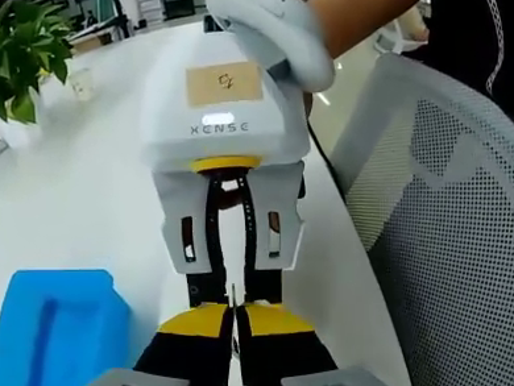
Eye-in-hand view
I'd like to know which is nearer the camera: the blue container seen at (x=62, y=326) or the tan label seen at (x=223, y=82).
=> the tan label
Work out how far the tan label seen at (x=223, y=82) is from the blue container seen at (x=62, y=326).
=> 267 mm
